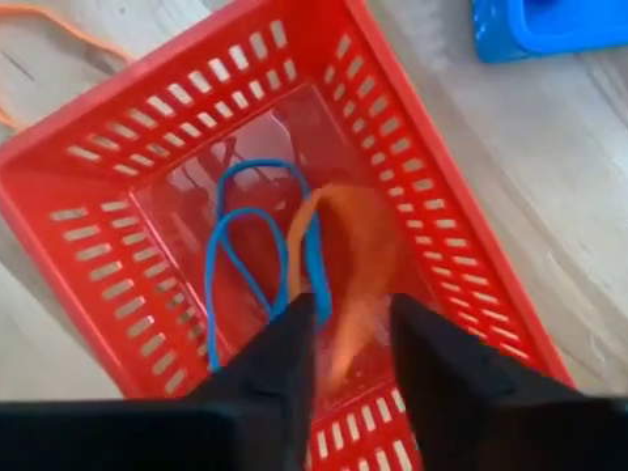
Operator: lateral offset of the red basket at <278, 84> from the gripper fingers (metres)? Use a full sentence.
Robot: The side-to-side move that centers the gripper on the red basket at <278, 84> is 0.026 metres to the left.
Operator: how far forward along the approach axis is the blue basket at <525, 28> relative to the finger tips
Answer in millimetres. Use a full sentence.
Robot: Counting only the direction the gripper points, the blue basket at <525, 28> is ahead of the jaw tips by 31 millimetres.
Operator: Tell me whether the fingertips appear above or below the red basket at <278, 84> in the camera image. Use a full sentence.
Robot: In the camera image, the fingertips are below the red basket at <278, 84>.
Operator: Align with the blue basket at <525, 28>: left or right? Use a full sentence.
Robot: In this image, the blue basket at <525, 28> sits on the gripper's right.
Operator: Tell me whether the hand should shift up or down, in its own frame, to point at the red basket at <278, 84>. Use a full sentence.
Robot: In the end effector's frame, the vertical direction toward the red basket at <278, 84> is up.
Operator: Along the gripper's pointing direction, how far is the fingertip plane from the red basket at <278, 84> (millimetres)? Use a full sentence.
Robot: Only counting the approach direction, the red basket at <278, 84> is forward of the fingertip plane by 68 millimetres.
